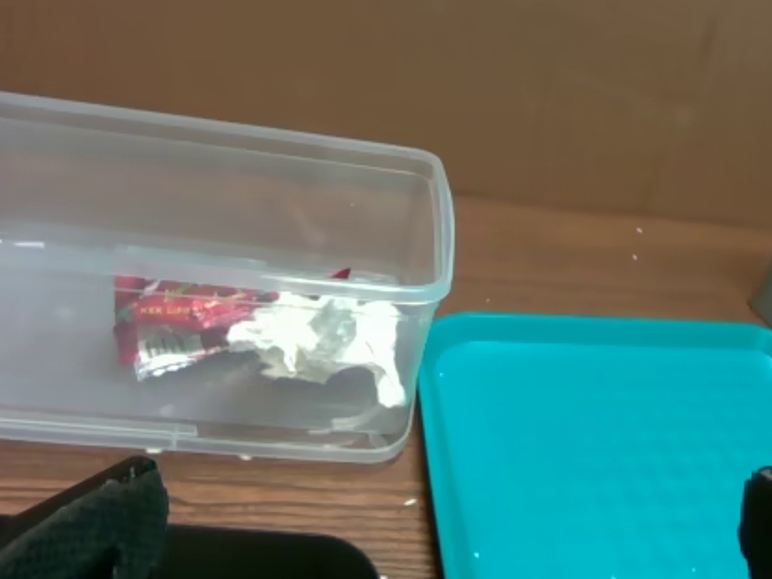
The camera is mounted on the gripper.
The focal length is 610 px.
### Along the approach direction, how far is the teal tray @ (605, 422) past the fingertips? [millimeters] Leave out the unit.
217

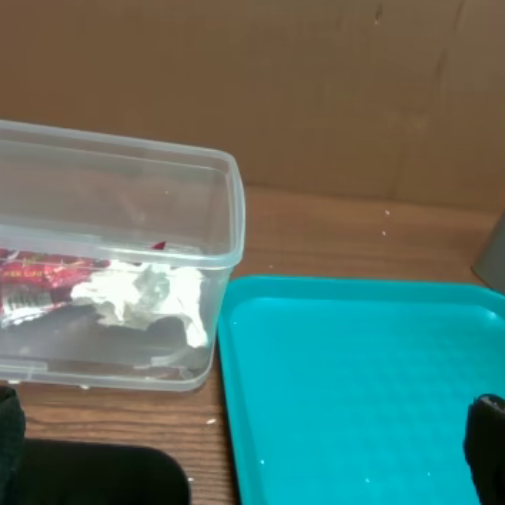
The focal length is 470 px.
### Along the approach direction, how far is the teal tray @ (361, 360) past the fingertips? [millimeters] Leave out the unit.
217

